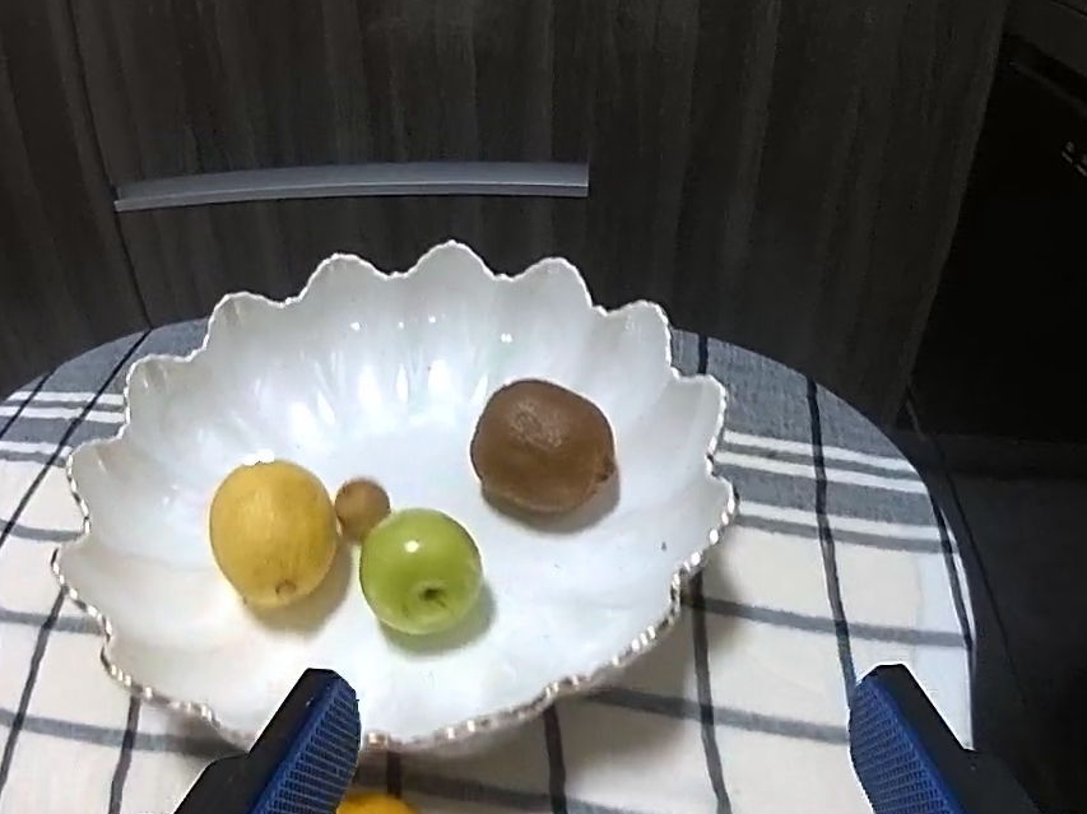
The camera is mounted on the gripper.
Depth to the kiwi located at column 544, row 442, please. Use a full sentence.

In camera coordinates, the kiwi located at column 544, row 442 has a depth of 0.321 metres.

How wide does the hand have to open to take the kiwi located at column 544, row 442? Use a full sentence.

A grasp on the kiwi located at column 544, row 442 requires a jaw opening of about 0.060 metres.

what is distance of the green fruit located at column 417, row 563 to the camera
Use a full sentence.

The distance between the lens and the green fruit located at column 417, row 563 is 0.279 metres.

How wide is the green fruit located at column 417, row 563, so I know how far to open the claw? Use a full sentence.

The span of the green fruit located at column 417, row 563 from edge to edge is 0.046 metres.

